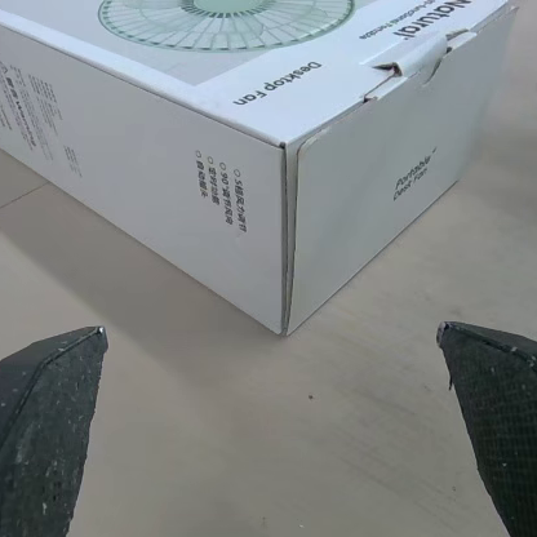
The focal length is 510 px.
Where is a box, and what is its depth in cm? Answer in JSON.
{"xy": [265, 141], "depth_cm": 13.8}
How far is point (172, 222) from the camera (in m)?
0.202
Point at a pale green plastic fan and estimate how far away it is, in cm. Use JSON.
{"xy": [178, 25], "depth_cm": 19.1}
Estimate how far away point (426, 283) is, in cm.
21.8
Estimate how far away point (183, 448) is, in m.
0.166
